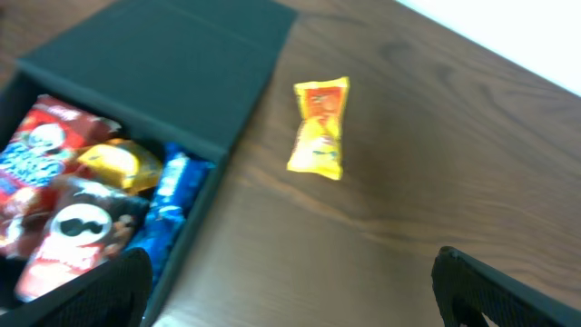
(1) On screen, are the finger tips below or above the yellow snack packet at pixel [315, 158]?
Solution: The finger tips appear below the yellow snack packet at pixel [315, 158] in the picture.
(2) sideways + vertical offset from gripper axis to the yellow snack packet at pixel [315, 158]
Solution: Shift 3.1 centimeters right and 7.2 centimeters down.
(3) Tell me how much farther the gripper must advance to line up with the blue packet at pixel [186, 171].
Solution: Something like 19.6 centimeters.
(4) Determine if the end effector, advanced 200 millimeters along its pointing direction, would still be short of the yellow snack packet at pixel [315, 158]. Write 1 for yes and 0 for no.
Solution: 1
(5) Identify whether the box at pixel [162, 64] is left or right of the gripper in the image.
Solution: Left, judging by the image.
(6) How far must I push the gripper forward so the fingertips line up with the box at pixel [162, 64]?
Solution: 25.2 centimeters ahead.
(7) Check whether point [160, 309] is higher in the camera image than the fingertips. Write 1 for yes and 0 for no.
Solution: 0.
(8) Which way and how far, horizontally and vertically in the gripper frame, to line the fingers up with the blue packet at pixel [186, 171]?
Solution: Shift 10.4 centimeters left and 6.2 centimeters down.
